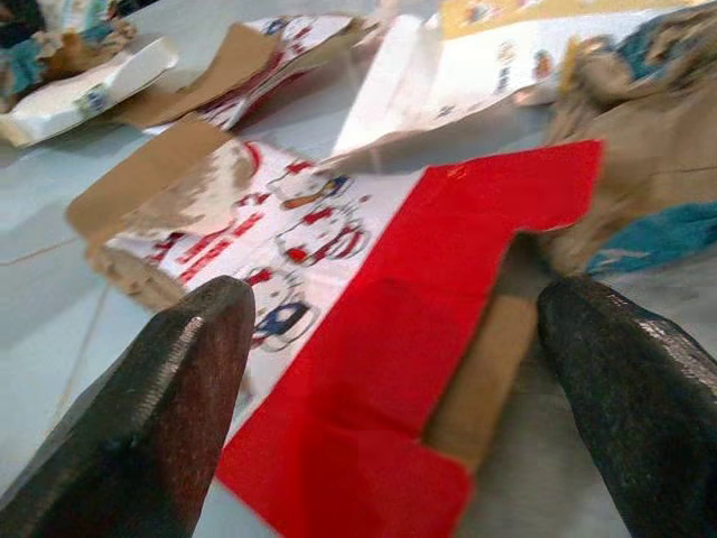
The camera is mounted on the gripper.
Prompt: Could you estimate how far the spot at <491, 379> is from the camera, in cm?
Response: 8.9 centimeters

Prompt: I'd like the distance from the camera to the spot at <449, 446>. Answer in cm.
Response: 8.2 centimeters

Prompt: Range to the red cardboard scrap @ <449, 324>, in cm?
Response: 9.5 centimeters

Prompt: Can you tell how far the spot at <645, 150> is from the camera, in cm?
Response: 10.6 centimeters

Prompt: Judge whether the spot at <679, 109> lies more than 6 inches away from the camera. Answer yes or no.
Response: no

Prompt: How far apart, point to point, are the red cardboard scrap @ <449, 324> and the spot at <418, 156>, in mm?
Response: 83 millimeters

